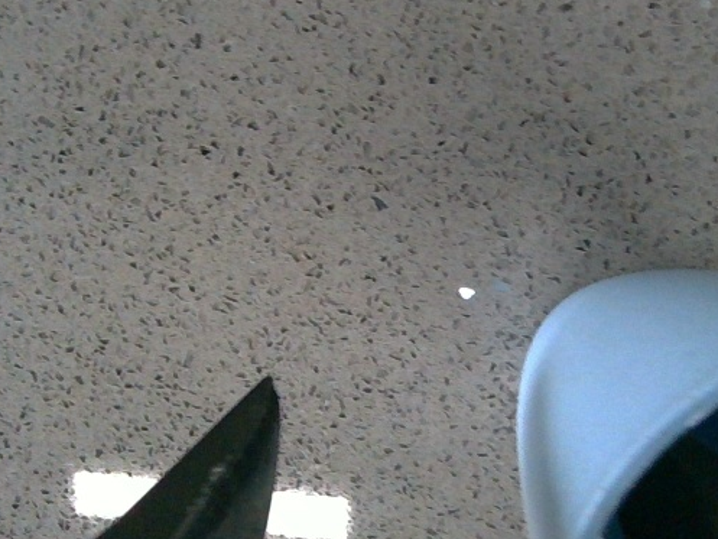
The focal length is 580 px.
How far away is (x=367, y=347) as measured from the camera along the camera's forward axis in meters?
0.170

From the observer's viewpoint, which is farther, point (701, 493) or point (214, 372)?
point (214, 372)

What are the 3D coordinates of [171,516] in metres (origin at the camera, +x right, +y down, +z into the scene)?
(-0.022, 0.029, 0.067)

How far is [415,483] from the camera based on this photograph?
0.173 meters

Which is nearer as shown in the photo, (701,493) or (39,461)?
(701,493)

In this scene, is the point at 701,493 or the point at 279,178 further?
the point at 279,178

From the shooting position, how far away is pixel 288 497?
0.588ft

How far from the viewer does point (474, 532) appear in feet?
0.567

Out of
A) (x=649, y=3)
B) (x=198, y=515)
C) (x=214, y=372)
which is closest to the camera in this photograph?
(x=198, y=515)

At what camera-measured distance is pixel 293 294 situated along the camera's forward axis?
171 millimetres

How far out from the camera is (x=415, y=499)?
6.85 inches

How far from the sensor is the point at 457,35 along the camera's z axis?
15.6 centimetres

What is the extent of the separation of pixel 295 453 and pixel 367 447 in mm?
23

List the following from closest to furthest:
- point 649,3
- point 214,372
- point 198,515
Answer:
point 198,515 → point 649,3 → point 214,372

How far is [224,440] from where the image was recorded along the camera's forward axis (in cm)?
8.1

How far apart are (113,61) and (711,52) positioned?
16.6 cm

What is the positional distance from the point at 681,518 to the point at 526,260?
9.4cm

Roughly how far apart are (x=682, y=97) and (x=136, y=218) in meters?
0.158

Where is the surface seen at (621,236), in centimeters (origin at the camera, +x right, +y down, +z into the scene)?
(7.2, -0.9, 15.6)

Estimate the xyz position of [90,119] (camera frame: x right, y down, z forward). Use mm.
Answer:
(-80, -45, 173)

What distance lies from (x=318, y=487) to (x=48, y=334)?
0.098 meters

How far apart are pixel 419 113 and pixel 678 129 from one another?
0.227 ft

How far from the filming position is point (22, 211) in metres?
0.180
